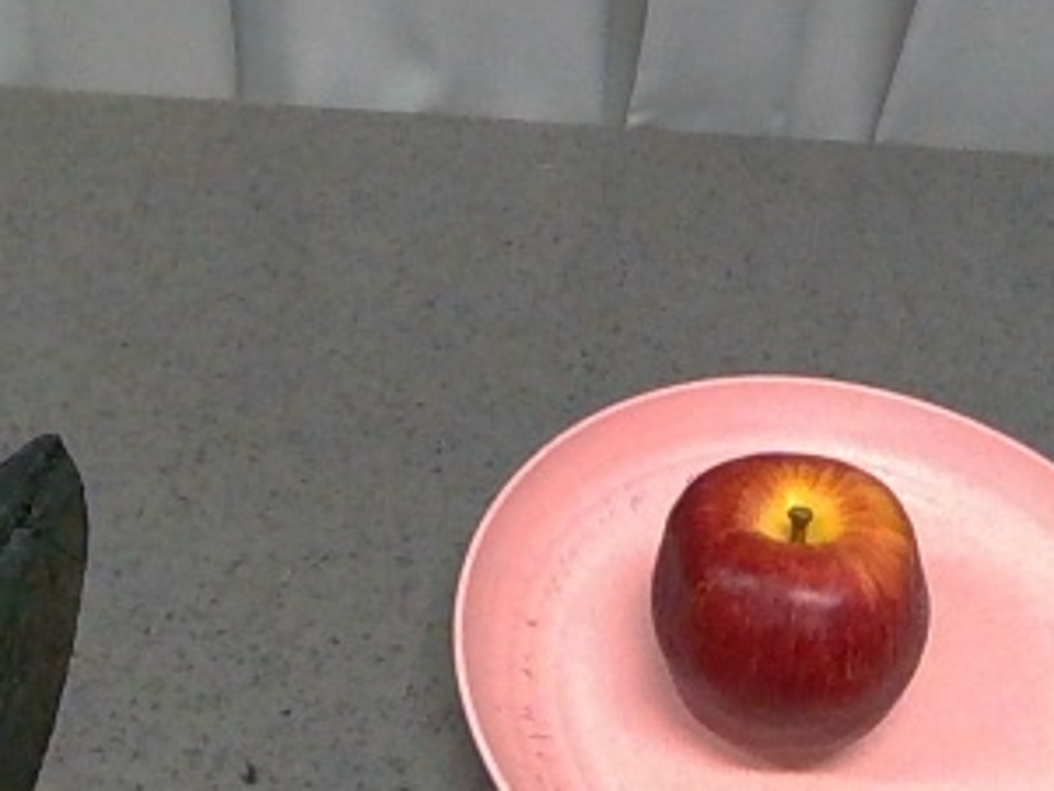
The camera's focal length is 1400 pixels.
Prompt: Is the apple narrow enough for a parallel gripper with a 4 centimetres stroke?
Response: no

Prompt: Does the apple have to shift right or left so it's in the horizontal middle of the photo?
Response: left

